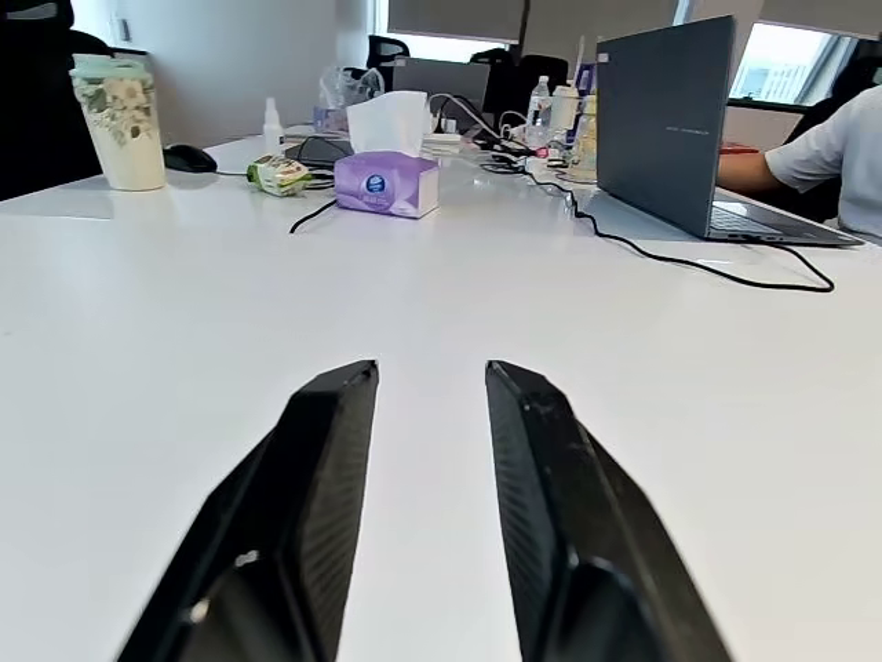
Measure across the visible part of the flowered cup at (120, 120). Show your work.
Physical size ≈ 8.7 cm
Endpoints: (87, 126), (157, 115)
Size in pixels = sqrt((157 - 87)^2 + (126 - 115)^2) = 71 px
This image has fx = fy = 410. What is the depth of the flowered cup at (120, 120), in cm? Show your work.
Distance = focal length * physical size / size in pixels = 410 * 8.7 / 71 = 50.2 cm
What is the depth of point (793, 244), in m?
0.594
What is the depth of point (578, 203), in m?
0.733
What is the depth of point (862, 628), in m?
0.154
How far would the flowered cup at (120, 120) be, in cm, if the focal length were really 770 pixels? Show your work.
Distance = focal length * physical size / size in pixels = 770 * 8.7 / 71 = 94.4 cm
